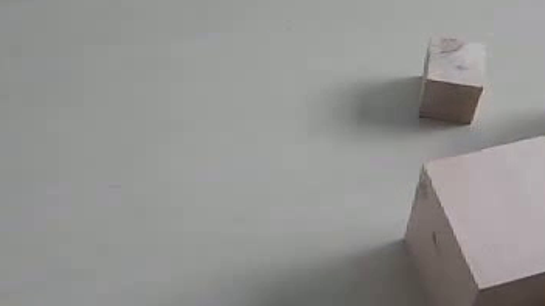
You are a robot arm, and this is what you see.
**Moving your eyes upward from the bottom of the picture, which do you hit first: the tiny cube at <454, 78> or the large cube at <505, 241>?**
the large cube

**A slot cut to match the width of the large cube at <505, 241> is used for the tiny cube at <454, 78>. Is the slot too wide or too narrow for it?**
too wide

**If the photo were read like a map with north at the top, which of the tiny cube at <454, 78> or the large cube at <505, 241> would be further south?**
the large cube

